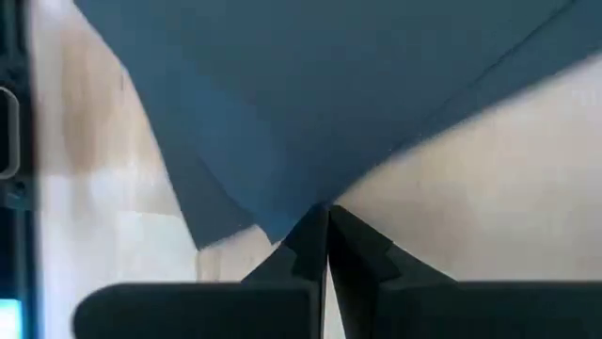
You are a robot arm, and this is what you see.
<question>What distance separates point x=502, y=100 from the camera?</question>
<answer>9.1 centimetres.</answer>
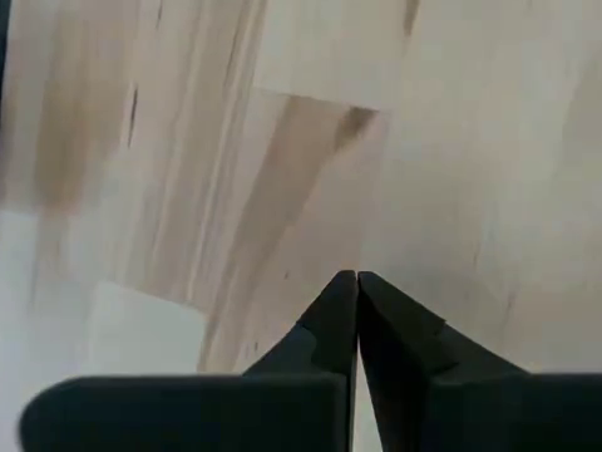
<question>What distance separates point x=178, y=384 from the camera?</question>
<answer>3.4 centimetres.</answer>
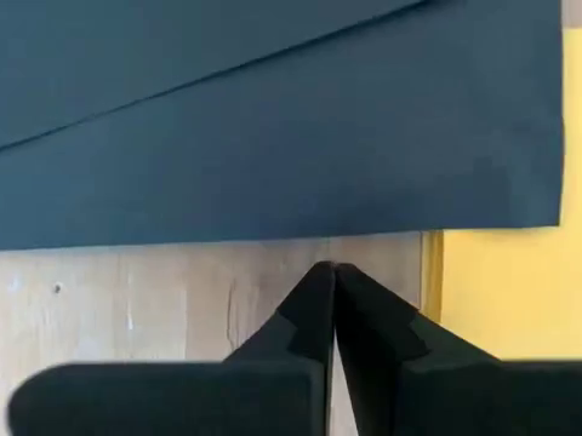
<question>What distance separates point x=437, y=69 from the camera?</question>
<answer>9.8 centimetres.</answer>
